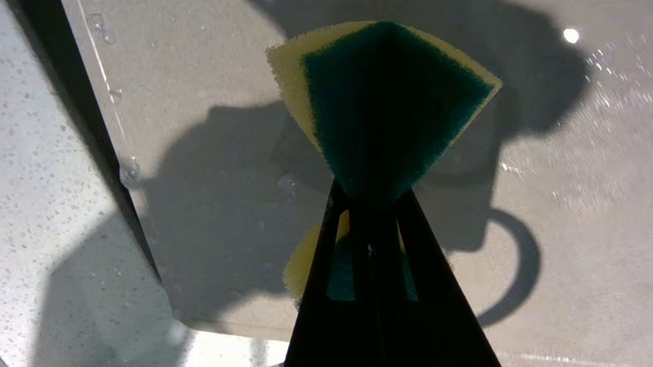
Euclidean distance the surface at <141, 189> to the surface at <49, 167>: 7.5 cm.
the surface at <232, 297> depth: 30.1 cm.
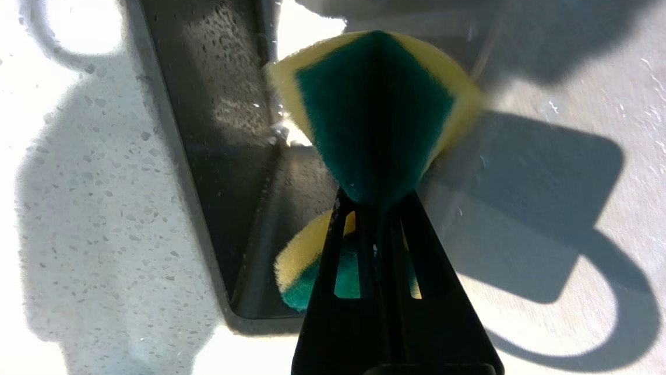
Euclidean distance the surface at <124, 234> to the surface at <84, 151>: 4.6 cm.
the surface at <84, 151> depth: 16.3 cm.
